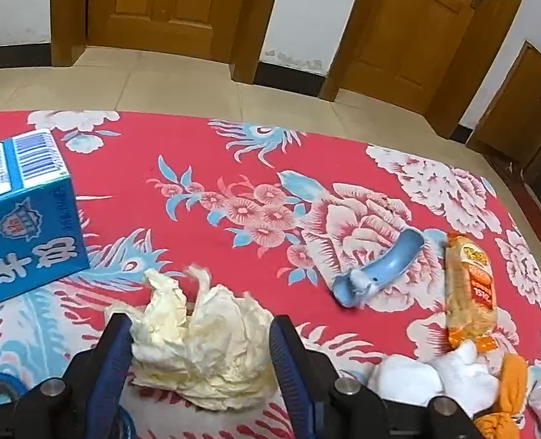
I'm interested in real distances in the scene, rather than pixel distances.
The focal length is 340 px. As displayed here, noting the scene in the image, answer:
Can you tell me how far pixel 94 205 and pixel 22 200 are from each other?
0.080 meters

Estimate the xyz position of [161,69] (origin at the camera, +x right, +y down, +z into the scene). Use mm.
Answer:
(-490, -726, 1454)

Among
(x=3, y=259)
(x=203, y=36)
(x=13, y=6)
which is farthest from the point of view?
(x=203, y=36)

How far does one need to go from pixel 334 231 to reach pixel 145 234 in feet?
0.396

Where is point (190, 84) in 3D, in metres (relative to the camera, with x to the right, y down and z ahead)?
(-0.341, -0.612, 1.416)

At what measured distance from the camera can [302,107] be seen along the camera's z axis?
5.105ft

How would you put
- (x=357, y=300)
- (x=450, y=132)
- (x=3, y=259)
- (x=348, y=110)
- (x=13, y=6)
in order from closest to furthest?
(x=3, y=259) < (x=357, y=300) < (x=13, y=6) < (x=348, y=110) < (x=450, y=132)

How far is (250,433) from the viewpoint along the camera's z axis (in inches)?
4.97

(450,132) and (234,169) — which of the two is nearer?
(234,169)

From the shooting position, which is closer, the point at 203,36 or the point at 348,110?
the point at 203,36

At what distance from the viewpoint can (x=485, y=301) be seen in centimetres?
19.9

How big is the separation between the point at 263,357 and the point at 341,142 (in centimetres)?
22.7

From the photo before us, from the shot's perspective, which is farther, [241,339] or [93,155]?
[93,155]

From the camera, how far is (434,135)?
6.349ft

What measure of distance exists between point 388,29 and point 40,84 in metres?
1.796

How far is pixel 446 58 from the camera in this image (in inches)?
69.98

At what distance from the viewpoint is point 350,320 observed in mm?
182

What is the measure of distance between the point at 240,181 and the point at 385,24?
1852 mm

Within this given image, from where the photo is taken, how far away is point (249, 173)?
23.7cm

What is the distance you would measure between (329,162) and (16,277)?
238 millimetres

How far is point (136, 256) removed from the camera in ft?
0.546

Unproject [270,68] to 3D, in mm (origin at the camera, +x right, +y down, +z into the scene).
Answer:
(22, -724, 1528)

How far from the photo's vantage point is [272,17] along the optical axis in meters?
1.338
